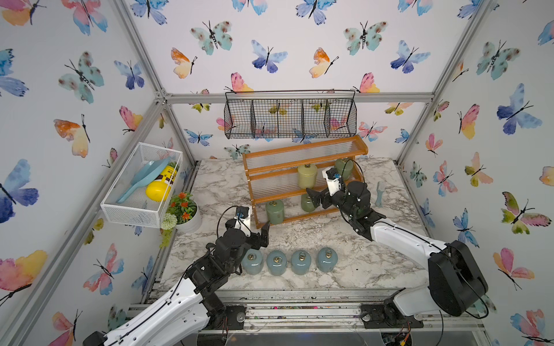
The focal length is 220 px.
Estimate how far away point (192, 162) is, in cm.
123.6
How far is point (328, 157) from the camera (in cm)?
84.7
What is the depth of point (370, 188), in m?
1.120
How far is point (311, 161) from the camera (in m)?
0.836
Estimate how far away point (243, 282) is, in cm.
83.4
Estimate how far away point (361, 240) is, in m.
0.938
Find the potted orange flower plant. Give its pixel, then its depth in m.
(183, 213), 0.868 m
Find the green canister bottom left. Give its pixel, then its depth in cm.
(275, 208), 92.2 cm
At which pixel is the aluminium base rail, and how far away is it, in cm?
(295, 309), 77.7 cm
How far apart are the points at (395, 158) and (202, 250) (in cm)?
113.1
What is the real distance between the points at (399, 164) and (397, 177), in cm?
12.3
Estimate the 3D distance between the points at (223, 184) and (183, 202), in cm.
29.5
